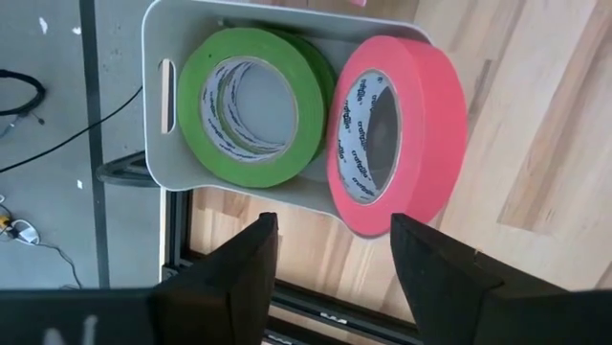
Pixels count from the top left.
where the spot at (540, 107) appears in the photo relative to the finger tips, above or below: above
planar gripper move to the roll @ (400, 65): right 37 mm, then up 54 mm
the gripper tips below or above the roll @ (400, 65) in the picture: below
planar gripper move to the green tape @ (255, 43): left 48 mm, then up 69 mm
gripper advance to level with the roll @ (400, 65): 72 mm
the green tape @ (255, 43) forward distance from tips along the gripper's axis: 141 mm
